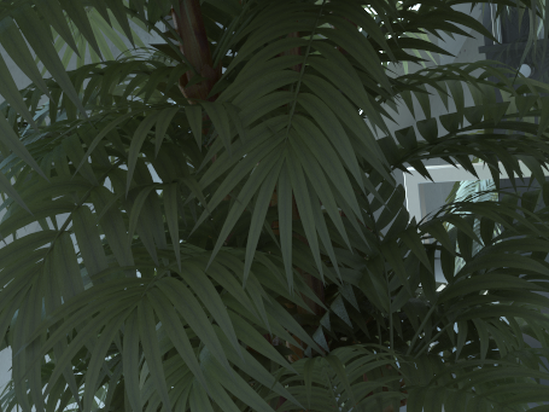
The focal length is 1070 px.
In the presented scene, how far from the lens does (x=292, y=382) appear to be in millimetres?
1007

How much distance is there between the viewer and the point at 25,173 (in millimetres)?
817

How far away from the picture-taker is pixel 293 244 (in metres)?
0.93

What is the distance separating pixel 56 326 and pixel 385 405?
38cm

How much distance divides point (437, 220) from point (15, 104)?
0.37 m

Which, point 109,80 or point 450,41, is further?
point 450,41

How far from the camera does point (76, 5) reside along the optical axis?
793mm

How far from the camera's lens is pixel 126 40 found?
8.24 feet

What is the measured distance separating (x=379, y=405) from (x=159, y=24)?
165 cm

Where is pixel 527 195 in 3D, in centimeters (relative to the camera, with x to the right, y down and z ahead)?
(25, -1, 106)

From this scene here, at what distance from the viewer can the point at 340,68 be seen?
83cm

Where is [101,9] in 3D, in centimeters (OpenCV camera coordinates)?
(-12, -14, 79)

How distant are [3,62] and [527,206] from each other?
0.53 metres

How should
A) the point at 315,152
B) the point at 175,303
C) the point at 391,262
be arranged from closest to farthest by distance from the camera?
1. the point at 175,303
2. the point at 315,152
3. the point at 391,262

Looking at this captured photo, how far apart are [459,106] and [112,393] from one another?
498mm

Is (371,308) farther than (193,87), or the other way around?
(371,308)

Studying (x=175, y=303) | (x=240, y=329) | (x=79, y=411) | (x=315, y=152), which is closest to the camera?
(x=175, y=303)

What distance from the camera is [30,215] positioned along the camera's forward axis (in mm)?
769

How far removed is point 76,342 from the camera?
0.69 metres

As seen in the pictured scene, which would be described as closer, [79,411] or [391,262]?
[391,262]

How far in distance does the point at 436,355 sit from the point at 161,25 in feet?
5.25

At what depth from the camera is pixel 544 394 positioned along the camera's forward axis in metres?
0.85

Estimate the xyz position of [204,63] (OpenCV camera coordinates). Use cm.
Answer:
(-6, -13, 98)
